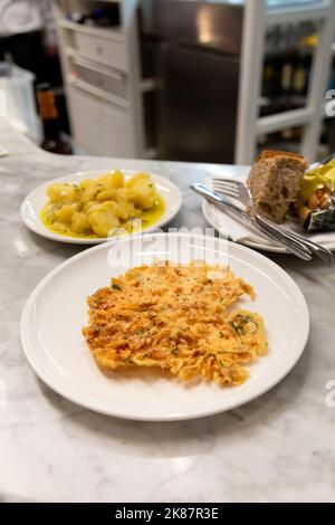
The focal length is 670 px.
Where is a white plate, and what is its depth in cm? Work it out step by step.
Position in the image: (142, 390)
Endpoints: (21, 339), (307, 321)
Size in pixels = sqrt((307 - 21)^2 + (339 - 321)^2) = 287 px
Real size: about 26.6 cm
Depth = focal length * real size / size in pixels = 670 * 26.6 / 287 = 62.1 cm
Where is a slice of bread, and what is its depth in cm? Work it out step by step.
Position in the image: (276, 182)
Endpoints: (267, 217), (284, 152)
Size in pixels = sqrt((284 - 267)^2 + (217 - 152)^2) = 67 px
Real size: about 7.7 cm
Depth = focal length * real size / size in pixels = 670 * 7.7 / 67 = 77.0 cm
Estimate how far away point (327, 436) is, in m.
0.562
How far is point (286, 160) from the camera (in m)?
0.769
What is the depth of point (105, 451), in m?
0.557
